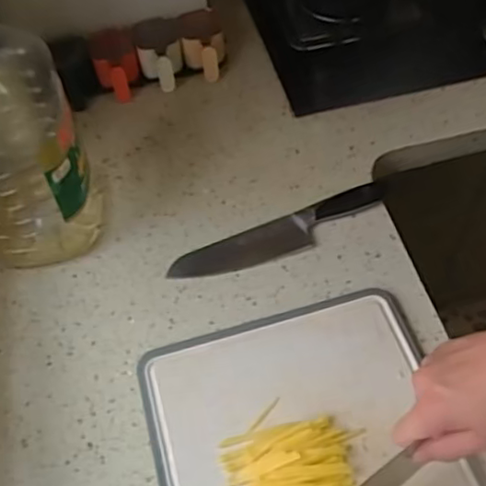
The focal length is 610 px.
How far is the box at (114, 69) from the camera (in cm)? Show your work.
Edges: (107, 28), (128, 101)
True size ~ 11.2 cm
Apparent size = sqrt((128 - 107)**2 + (101 - 28)**2) = 76 px
Distance from the camera = focal length * true size / apparent size = 610 * 11.2 / 76 = 89.9 cm
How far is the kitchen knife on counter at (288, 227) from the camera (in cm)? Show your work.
Edges: (166, 277), (384, 190)
True size ~ 28.3 cm
Apparent size = sqrt((384 - 166)**2 + (277 - 190)**2) = 235 px
Distance from the camera = focal length * true size / apparent size = 610 * 28.3 / 235 = 73.5 cm
